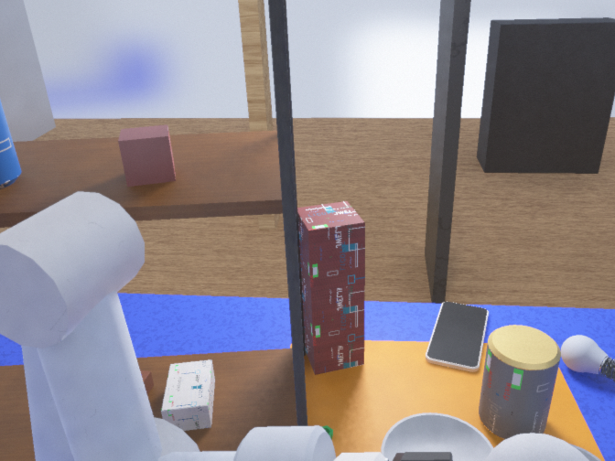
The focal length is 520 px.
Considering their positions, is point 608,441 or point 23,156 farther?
point 608,441

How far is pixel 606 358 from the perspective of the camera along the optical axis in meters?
0.63

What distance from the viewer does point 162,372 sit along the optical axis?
2.252 feet

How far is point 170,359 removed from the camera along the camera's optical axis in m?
0.71

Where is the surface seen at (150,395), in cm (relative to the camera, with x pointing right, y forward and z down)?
(-19.2, 65.0, 20.3)

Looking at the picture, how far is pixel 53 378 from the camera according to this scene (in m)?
0.26

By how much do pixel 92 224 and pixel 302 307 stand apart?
452 millimetres

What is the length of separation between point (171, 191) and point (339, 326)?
0.32m

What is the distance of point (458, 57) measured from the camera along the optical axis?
5.545 ft

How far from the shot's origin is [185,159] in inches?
19.80

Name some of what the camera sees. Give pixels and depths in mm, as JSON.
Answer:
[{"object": "can", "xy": [518, 380], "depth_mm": 531}, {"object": "box", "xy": [189, 395], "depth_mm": 598}, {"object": "phone", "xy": [458, 337], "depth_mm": 728}]

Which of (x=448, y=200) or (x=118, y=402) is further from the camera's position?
(x=448, y=200)

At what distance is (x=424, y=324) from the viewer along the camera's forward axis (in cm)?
77.3

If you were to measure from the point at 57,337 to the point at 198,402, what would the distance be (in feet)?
1.23

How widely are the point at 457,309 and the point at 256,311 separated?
1.012 feet

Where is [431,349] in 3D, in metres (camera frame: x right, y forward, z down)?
(0.169, 0.706, 0.162)

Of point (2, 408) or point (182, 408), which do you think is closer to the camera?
point (182, 408)

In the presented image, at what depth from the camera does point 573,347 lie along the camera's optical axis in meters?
0.65
